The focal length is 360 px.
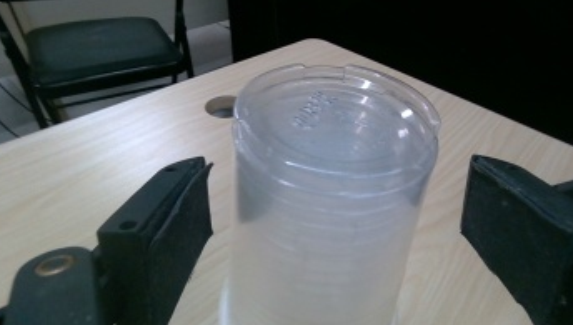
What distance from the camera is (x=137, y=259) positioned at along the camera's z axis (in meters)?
0.066

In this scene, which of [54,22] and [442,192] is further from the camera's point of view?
[54,22]

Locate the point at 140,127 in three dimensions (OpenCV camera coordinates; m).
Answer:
(-0.155, -0.038, 0.392)

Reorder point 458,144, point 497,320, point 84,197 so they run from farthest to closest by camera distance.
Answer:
point 458,144
point 84,197
point 497,320

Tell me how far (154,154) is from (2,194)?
0.406ft

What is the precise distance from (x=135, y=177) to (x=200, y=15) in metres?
1.527

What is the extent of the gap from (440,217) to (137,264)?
0.296 m

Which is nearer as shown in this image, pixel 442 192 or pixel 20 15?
pixel 442 192

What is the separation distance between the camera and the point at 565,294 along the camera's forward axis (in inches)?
2.53

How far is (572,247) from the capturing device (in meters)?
0.062

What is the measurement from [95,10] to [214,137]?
3.878 ft

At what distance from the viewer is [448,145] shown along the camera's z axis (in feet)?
1.287

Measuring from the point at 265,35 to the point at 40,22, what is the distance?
78.2 cm

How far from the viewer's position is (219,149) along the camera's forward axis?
36.9cm

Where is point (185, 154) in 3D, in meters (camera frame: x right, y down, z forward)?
(-0.099, -0.008, 0.361)

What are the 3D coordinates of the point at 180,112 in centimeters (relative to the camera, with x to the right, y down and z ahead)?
(-12.0, -5.7, 41.6)

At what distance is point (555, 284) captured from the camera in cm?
6.5

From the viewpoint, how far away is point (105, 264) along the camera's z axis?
0.067 m

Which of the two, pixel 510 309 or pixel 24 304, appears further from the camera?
pixel 510 309

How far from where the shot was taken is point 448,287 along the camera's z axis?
262 millimetres

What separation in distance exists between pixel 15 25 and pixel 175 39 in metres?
0.526

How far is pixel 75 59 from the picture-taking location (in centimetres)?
98.9

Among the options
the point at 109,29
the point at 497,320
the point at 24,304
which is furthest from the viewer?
the point at 109,29
